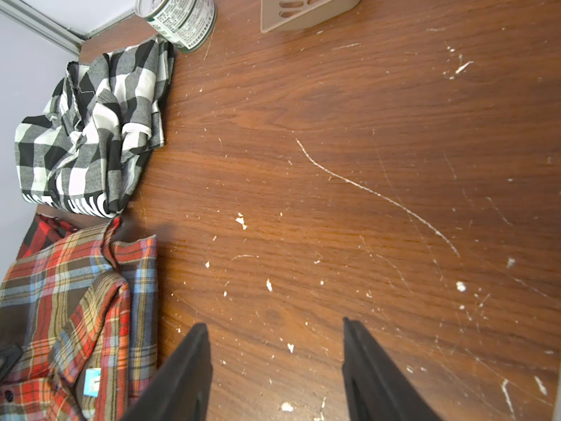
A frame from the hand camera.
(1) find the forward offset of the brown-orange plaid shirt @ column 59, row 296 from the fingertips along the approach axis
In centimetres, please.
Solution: 17 centimetres
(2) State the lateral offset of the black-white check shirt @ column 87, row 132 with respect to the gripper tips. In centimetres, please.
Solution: left 27 centimetres
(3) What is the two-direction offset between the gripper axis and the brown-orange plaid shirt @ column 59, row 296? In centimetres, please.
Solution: left 24 centimetres, down 17 centimetres
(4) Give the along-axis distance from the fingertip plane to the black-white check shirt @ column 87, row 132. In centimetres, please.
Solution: 33 centimetres
